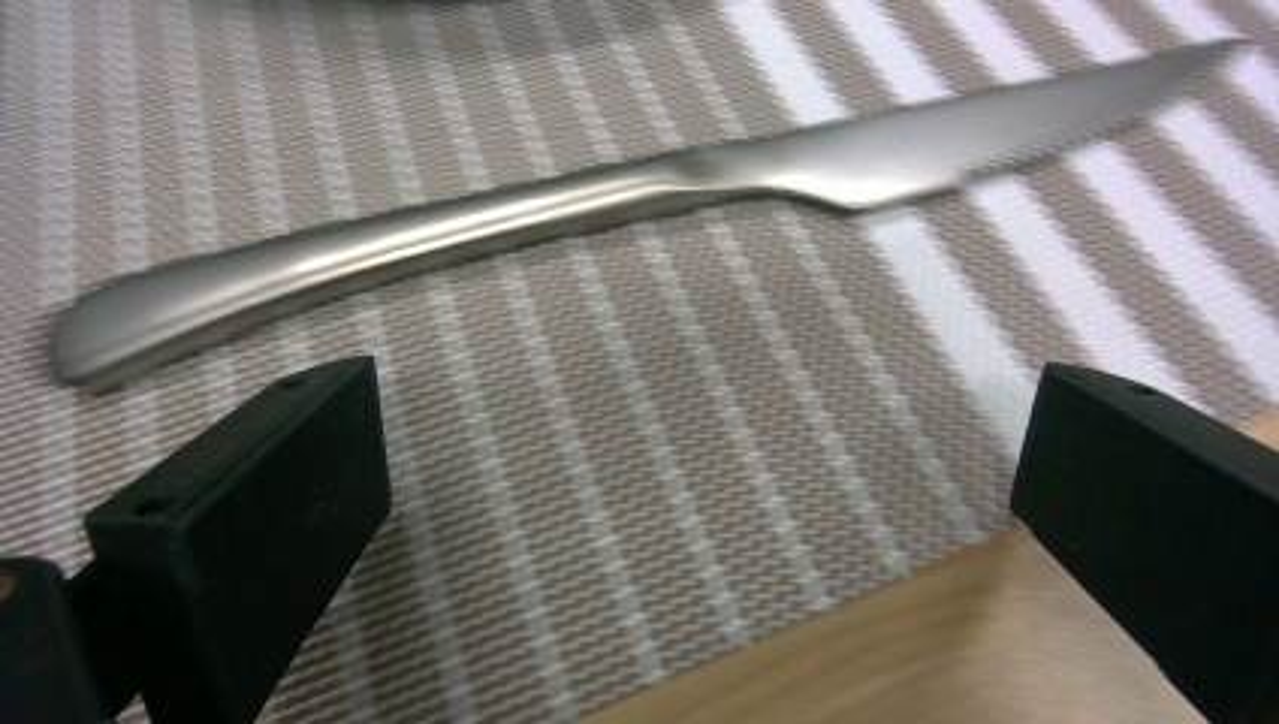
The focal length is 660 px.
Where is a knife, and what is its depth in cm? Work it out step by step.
Position in the image: (873, 161)
Endpoints: (53, 344), (1196, 77)
Span in pixels = √((1196 − 53)² + (344 − 77)²) = 1174 px
Actual span ≈ 21.6 cm
Distance = focal length × actual span ÷ span in pixels = 660 × 21.6 ÷ 1174 = 12.1 cm
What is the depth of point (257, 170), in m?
0.126
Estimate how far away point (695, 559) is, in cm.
9.6
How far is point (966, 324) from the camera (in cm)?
11.1
